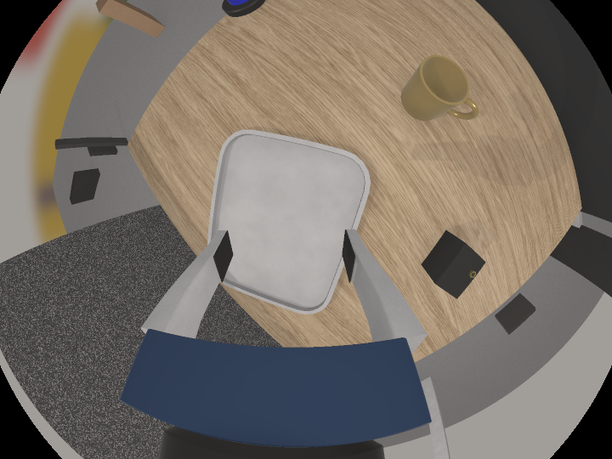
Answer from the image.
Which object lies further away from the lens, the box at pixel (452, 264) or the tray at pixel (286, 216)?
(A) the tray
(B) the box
(A)
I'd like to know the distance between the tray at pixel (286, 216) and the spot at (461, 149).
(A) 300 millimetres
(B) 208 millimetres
(A)
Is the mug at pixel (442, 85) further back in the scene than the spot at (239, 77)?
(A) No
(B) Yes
(A)
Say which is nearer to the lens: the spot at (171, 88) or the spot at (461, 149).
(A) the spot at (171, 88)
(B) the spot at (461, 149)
(B)
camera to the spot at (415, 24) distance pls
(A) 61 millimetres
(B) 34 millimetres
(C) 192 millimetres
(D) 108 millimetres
(C)
